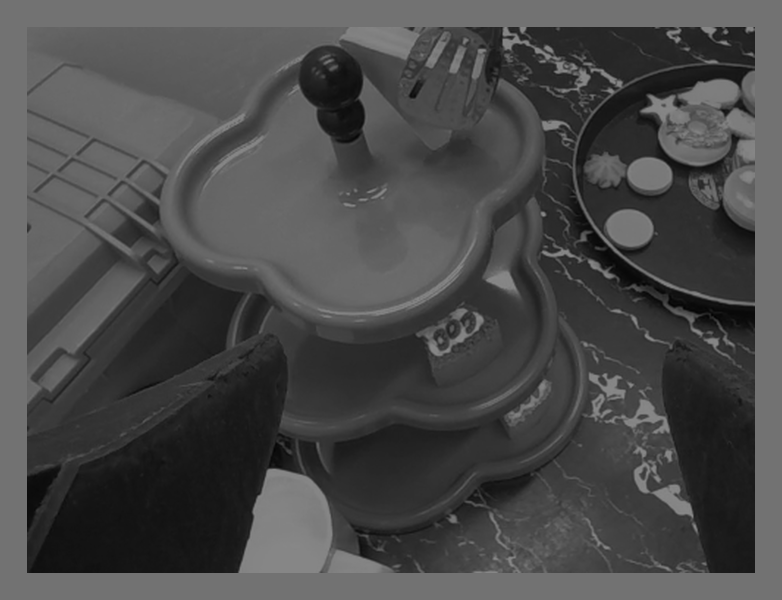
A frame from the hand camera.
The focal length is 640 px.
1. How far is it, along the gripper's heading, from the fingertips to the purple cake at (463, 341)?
12.6 centimeters
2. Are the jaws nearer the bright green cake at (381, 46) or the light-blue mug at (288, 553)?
the bright green cake
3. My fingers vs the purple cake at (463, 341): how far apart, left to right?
left by 0.9 centimeters
